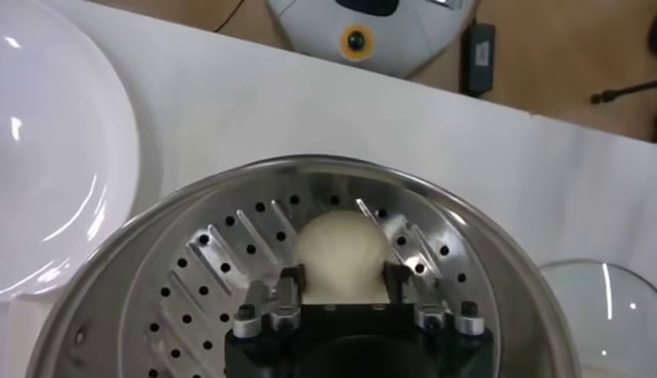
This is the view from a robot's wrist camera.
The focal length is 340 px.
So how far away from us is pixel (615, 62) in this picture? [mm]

1148 mm

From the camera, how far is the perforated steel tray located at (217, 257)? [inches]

9.5 in

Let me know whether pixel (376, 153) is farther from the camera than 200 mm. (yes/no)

Yes

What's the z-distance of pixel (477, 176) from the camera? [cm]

39.1 cm

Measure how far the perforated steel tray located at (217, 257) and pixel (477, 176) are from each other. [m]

0.301 m

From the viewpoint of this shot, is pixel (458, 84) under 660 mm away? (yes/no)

No

